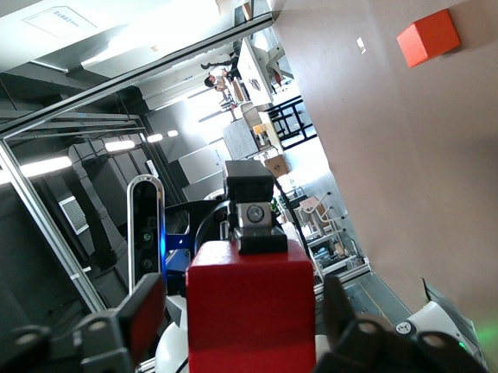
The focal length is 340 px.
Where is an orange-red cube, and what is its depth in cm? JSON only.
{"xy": [428, 36], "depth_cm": 42.5}
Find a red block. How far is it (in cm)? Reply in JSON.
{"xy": [250, 305], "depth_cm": 16.1}
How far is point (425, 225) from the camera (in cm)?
75.2
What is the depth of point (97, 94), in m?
1.31
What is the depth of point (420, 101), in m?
0.57
